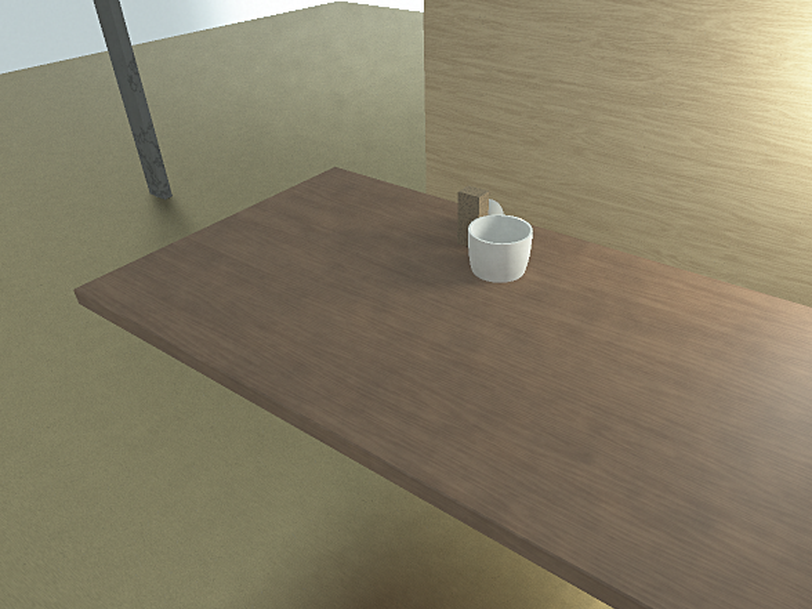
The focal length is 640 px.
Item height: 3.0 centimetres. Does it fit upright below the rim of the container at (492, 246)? Yes
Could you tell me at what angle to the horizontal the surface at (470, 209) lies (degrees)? 90°
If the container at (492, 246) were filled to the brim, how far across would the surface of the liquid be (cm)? 9.2 centimetres
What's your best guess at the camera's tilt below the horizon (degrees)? 34°
